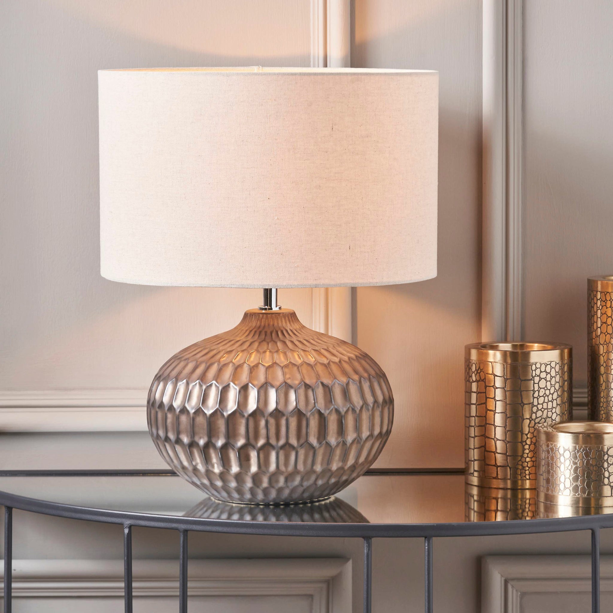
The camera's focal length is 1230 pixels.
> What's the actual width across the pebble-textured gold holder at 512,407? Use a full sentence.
For the pebble-textured gold holder at 512,407, the width is 0.12 m.
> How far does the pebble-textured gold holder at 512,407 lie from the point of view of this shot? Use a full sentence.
The camera depth at the pebble-textured gold holder at 512,407 is 1.38 m.
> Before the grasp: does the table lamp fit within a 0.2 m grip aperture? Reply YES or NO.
NO
